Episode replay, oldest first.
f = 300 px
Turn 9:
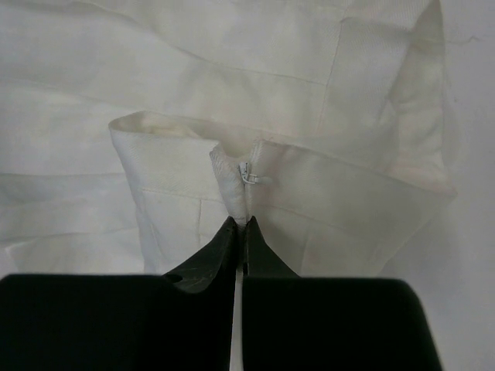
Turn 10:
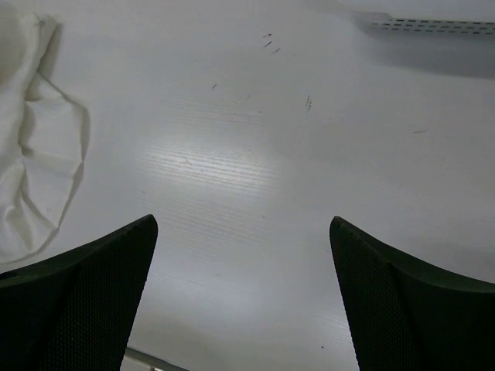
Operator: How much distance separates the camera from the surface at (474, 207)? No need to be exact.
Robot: 30 cm
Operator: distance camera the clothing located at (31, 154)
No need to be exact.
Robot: 43 cm
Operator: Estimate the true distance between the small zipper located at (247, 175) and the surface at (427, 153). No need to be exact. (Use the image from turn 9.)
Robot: 13 cm
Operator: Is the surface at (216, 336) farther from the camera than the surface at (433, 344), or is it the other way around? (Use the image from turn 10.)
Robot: the surface at (216, 336)
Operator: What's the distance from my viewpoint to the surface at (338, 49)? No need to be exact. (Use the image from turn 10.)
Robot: 34 cm
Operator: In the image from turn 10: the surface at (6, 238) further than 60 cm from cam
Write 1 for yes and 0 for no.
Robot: 0
